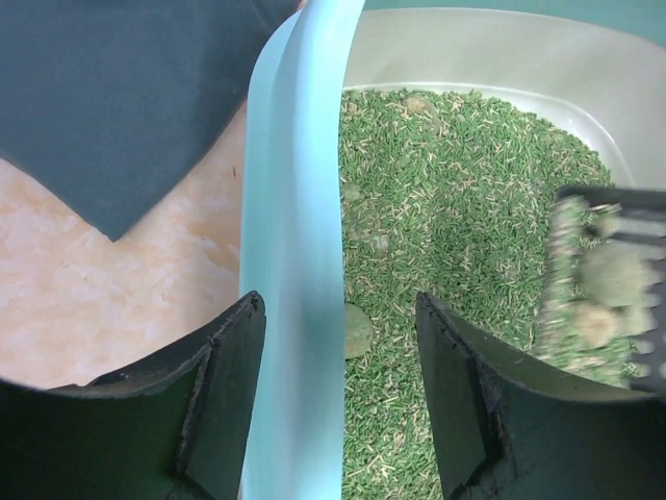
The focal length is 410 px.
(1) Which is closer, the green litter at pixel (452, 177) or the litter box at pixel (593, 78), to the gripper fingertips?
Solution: green litter
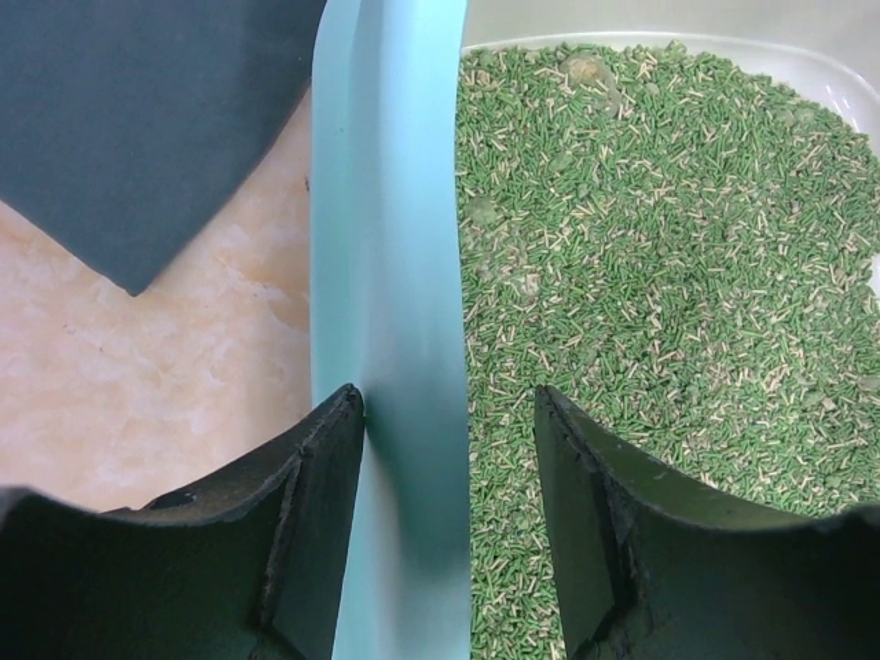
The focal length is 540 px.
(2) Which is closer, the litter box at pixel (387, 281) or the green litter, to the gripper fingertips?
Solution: litter box
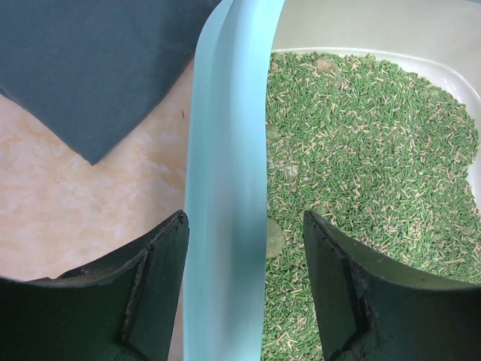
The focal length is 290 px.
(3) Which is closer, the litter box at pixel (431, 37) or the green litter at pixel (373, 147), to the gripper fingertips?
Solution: green litter
